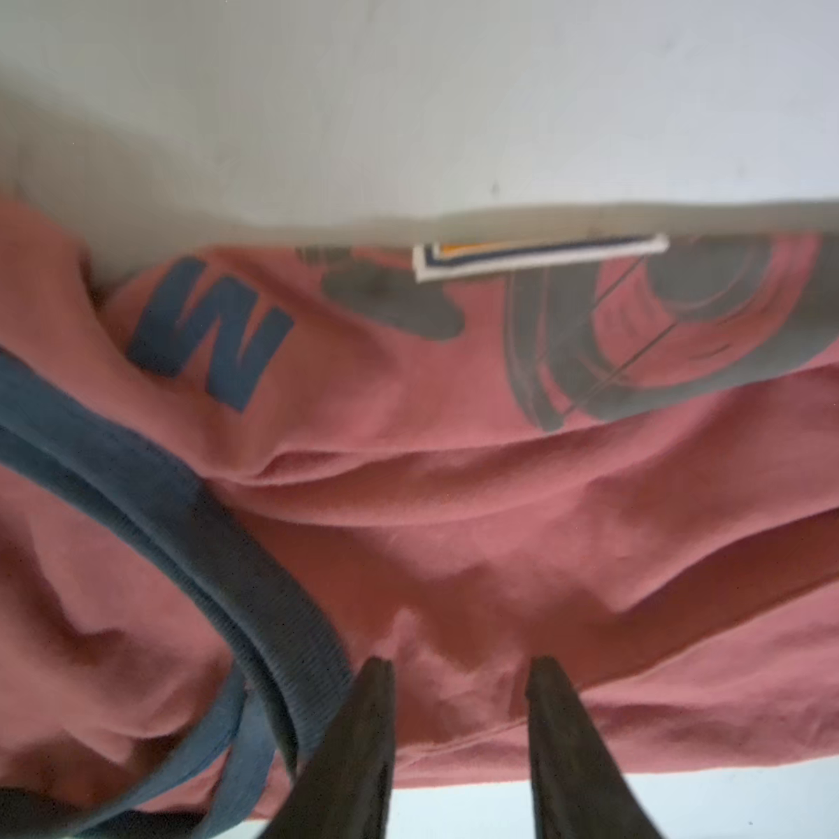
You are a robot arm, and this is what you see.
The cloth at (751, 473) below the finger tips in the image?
No.
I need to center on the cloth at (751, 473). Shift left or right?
I'd say right.
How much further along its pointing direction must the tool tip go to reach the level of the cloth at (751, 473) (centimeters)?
Roughly 6 cm ahead of the tips.
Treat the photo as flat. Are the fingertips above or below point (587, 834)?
In the photo, the fingertips are above point (587, 834).
